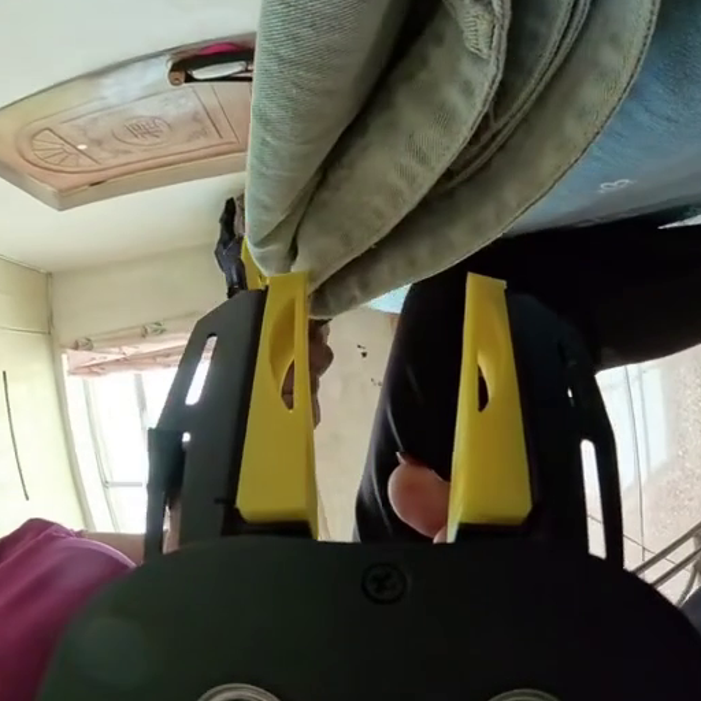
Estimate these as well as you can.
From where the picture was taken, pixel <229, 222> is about 242.6cm away.
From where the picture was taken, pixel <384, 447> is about 35.2cm away.
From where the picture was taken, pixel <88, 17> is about 81.3cm away.
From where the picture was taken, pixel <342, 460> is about 357.9cm away.
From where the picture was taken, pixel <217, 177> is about 219.7cm away.
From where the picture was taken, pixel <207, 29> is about 104.0cm away.
